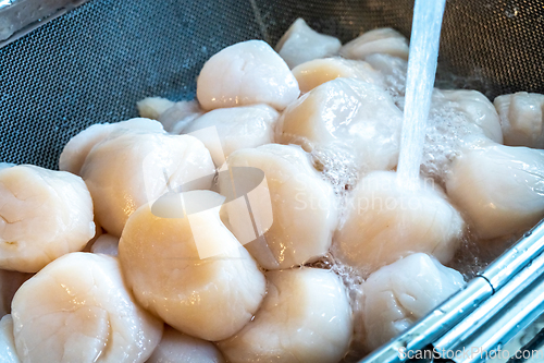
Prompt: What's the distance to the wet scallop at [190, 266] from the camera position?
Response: 194 millimeters

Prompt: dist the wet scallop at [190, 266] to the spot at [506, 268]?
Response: 89 millimeters

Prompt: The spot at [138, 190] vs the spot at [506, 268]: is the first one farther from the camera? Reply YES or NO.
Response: YES

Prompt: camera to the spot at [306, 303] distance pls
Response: 202 millimeters

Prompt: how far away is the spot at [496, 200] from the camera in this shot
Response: 225 millimeters

